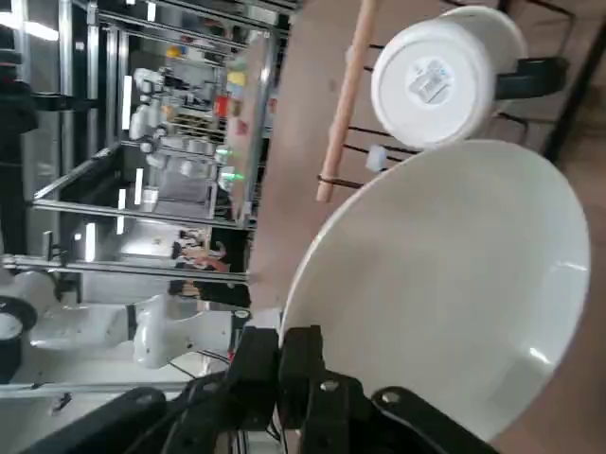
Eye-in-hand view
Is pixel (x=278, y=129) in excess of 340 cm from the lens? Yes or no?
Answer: No.
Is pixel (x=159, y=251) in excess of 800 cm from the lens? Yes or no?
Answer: No.
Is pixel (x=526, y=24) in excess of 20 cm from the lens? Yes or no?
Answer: Yes.
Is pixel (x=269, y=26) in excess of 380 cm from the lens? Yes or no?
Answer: No.
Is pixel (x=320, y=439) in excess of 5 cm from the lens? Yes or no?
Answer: Yes.
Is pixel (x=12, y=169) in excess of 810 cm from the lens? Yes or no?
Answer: No.
